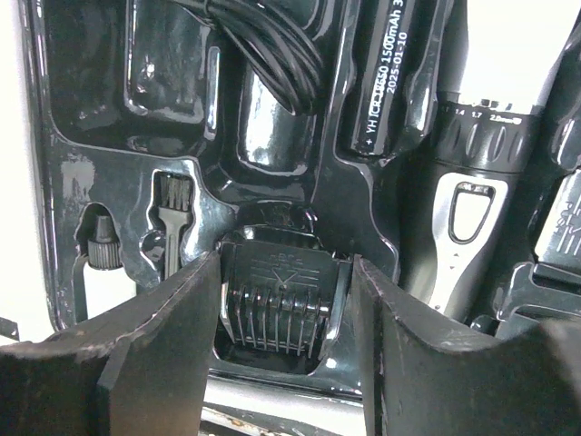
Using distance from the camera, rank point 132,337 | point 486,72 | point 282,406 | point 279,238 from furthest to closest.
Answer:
1. point 282,406
2. point 279,238
3. point 486,72
4. point 132,337

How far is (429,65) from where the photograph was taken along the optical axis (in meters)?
0.124

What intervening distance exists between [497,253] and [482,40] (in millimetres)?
77

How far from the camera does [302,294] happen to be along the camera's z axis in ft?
0.478

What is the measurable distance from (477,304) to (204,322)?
120 mm

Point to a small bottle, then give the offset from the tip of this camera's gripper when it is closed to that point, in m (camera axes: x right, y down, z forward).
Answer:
[105, 263], offset (-0.075, 0.002, 0.014)

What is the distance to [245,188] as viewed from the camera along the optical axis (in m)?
0.160

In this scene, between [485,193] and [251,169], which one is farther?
[251,169]

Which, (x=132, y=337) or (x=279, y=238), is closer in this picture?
(x=132, y=337)

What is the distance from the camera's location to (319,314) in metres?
0.149

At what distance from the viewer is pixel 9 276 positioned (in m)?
0.239

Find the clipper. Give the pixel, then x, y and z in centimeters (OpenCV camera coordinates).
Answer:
(475, 182), at (6.4, -1.3, 13.3)

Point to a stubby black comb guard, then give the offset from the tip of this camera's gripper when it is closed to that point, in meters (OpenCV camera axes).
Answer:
(283,304), offset (-0.001, 0.016, -0.002)

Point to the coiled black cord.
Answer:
(270, 46)

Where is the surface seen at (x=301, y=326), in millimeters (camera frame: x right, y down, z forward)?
(5, 42, 152)

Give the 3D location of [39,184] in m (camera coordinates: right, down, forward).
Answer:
(-0.096, -0.013, 0.150)

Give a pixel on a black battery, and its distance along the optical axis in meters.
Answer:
[387,74], 0.126 meters

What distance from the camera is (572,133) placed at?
0.124 m

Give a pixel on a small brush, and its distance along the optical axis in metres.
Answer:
(176, 219), 0.153 metres

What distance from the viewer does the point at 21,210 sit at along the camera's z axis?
22.1 cm

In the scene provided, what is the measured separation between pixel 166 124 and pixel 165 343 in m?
0.131

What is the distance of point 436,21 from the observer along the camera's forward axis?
120 millimetres

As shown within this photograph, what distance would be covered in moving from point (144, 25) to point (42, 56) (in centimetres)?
4.9
